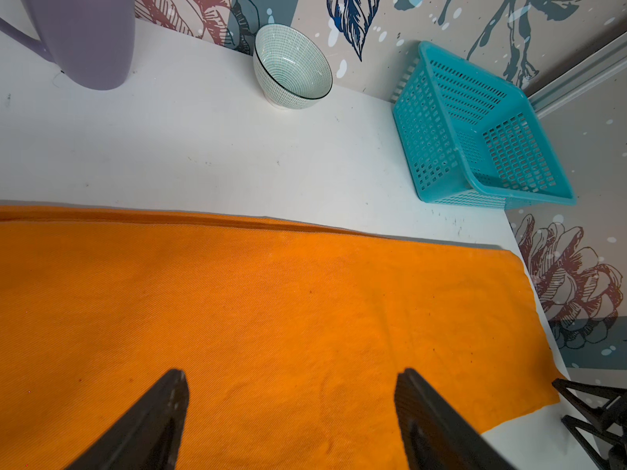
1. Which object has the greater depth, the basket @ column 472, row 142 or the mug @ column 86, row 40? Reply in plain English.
the basket
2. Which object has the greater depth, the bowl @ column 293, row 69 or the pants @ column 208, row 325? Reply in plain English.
the bowl
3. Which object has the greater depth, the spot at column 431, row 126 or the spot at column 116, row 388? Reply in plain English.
the spot at column 431, row 126
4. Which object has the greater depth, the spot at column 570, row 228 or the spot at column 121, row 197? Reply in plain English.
the spot at column 570, row 228
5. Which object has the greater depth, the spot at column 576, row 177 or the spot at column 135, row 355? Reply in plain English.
the spot at column 576, row 177
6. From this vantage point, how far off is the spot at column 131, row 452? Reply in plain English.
About 5.8 centimeters.
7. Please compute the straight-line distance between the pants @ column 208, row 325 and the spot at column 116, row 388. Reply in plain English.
I get 7.4 centimeters.
